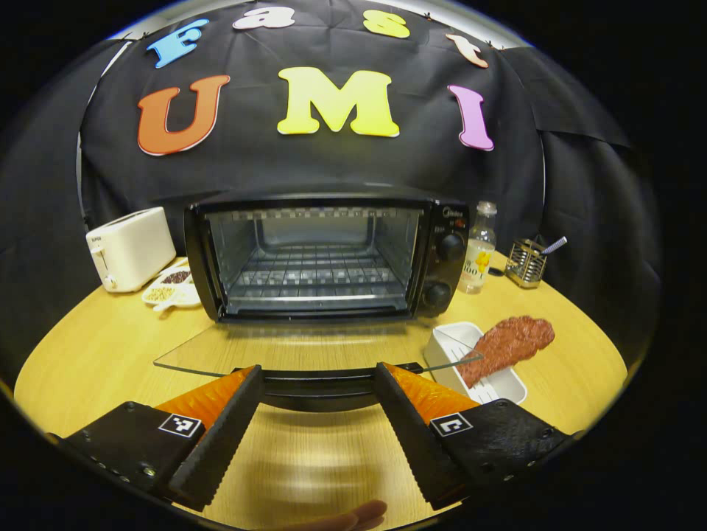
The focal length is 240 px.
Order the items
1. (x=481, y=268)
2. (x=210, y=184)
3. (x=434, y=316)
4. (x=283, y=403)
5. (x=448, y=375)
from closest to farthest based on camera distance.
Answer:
(x=283, y=403) < (x=448, y=375) < (x=434, y=316) < (x=481, y=268) < (x=210, y=184)

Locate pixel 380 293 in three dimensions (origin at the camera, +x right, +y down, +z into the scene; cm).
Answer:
(3.6, 4.2, 30.5)

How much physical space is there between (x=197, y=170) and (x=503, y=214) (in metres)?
0.972

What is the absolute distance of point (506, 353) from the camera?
18.5 centimetres

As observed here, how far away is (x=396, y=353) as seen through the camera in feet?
0.889

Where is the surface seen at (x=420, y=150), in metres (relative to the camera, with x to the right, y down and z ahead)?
(0.198, -0.364, 0.571)

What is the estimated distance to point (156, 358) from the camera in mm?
203

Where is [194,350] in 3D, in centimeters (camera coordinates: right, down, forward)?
(-20.2, 12.7, 23.5)

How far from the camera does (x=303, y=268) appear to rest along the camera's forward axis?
14.68 inches

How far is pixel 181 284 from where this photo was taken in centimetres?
35.0

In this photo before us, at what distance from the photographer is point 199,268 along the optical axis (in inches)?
8.95

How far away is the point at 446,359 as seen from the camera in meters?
0.219

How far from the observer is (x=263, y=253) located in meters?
0.415

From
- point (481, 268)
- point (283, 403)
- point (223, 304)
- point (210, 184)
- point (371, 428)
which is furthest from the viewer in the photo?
point (210, 184)

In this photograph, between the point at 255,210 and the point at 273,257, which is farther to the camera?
the point at 273,257

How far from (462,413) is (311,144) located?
0.622 metres

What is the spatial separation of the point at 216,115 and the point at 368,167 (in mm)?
446

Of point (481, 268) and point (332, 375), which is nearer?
point (332, 375)

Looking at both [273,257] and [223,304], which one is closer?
[223,304]

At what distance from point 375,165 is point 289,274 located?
1.352ft

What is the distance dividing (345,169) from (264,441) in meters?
0.619

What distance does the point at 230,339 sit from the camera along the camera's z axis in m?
0.266

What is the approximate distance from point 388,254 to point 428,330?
149 millimetres
